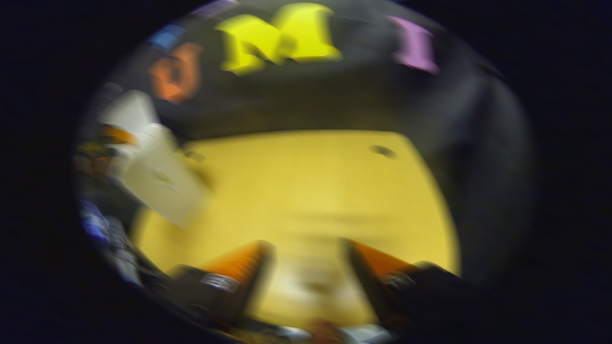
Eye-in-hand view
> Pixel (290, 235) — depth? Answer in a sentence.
The camera depth at pixel (290, 235) is 0.317 meters.
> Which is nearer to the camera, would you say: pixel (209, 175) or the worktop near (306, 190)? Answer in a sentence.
In the comparison between pixel (209, 175) and the worktop near (306, 190), the closer to the camera is the worktop near (306, 190).
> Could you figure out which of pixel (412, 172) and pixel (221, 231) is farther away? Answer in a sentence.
Looking at pixel (412, 172) and pixel (221, 231), the one further back is pixel (412, 172).
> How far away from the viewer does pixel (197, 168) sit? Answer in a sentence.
The camera sees pixel (197, 168) at a depth of 0.514 meters.
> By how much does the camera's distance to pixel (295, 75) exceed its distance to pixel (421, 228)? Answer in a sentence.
Pixel (295, 75) is farther from the camera than pixel (421, 228) by 0.095 meters.
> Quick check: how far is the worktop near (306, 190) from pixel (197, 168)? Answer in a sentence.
Taking depth into account, the worktop near (306, 190) and pixel (197, 168) are 0.471 meters apart.
